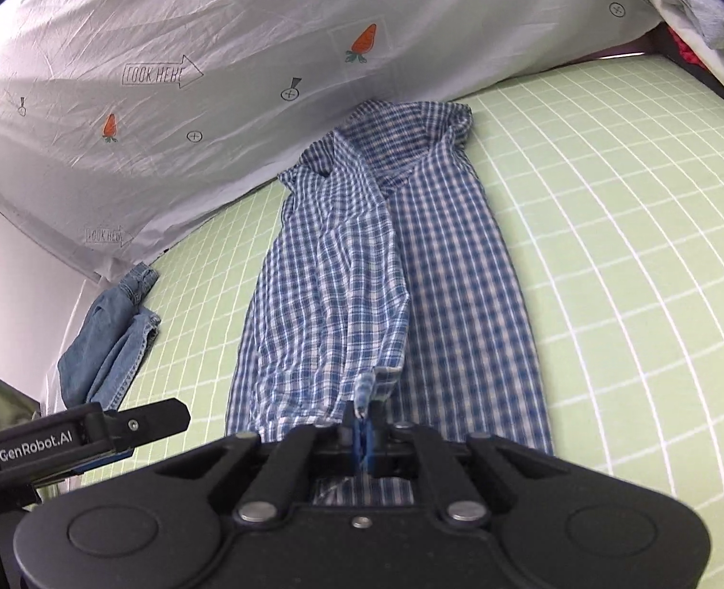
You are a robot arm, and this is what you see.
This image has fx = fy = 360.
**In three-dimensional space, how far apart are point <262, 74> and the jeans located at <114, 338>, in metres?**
~0.520m

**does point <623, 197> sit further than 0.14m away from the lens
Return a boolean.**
True

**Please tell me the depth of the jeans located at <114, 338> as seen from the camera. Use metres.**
~0.541m

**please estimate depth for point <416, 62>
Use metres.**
~0.446m

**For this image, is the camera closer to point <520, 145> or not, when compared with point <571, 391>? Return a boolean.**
False

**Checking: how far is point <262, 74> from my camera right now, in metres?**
~0.449m

